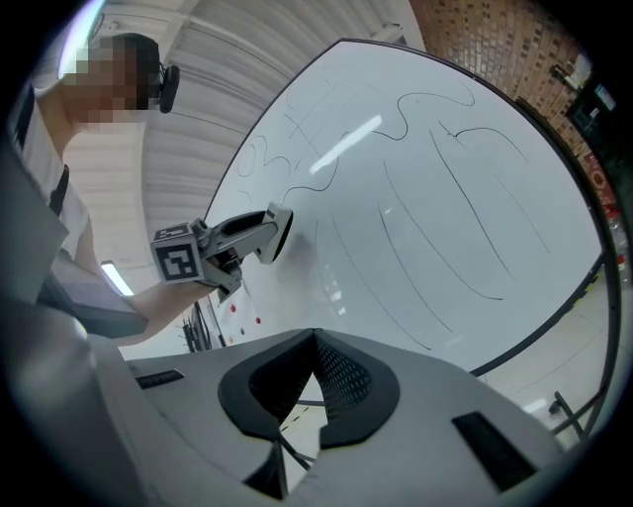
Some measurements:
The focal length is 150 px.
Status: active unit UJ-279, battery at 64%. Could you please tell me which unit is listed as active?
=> UJ-279
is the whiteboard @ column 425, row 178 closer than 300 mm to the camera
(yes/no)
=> Yes.
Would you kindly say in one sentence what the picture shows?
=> It shows a fisheye view of a person at a whiteboard covered in hand-drawn lines, with a gripper in the foreground.
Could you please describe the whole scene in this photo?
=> A large whiteboard with dark, thin curved lines drawn on it fills much of this wide-angle view. On the left, a person with a blurred face is beside a grey device bearing a black-and-white square marker, which is held up near the board. Part of a brick wall can be seen at the upper right, and a grey and black gripper is in the foreground.
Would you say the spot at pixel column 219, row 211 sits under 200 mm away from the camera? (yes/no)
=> No.
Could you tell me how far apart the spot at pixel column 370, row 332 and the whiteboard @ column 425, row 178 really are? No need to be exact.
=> 271 mm.
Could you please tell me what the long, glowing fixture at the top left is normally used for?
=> Lighting up a room.
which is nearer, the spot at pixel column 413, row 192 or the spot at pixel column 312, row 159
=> The spot at pixel column 413, row 192.
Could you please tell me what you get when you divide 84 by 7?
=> Dividing 84 by 7 gives 12.
